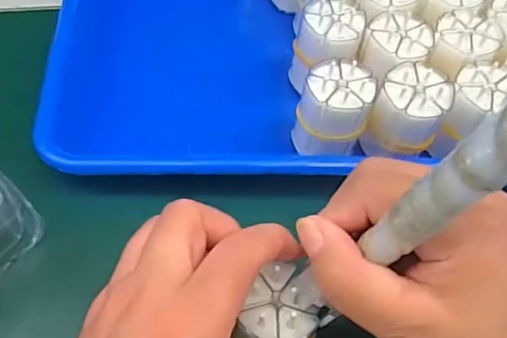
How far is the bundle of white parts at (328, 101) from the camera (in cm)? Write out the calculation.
Edges: (333, 60), (333, 156)
Actual size ≈ 5.7 cm
Apparent size = 156 − 60 = 96 px
Focal length ≈ 550 px
Depth = focal length × actual size / apparent size = 550 × 5.7 / 96 = 32.7 cm
